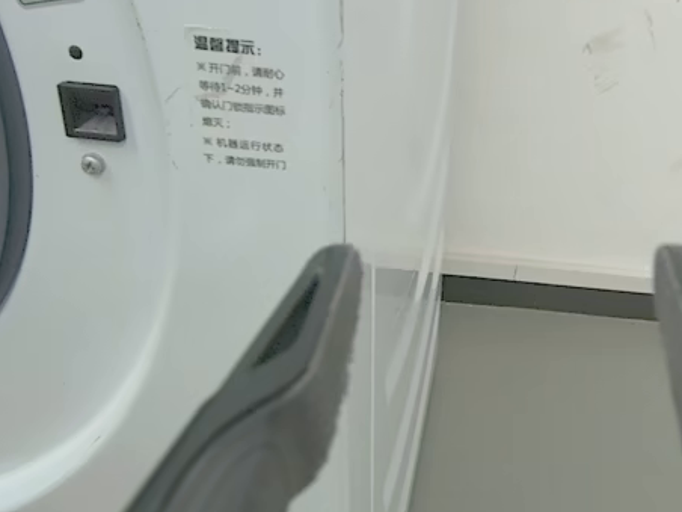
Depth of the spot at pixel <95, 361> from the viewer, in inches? 14.5 in
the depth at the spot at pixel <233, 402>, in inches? 3.5 in
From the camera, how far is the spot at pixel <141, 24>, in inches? 10.1 in
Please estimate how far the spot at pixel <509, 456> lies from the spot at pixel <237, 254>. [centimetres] 55.5 cm
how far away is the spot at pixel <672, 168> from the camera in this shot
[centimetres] 82.8 cm
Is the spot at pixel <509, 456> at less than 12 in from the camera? nope
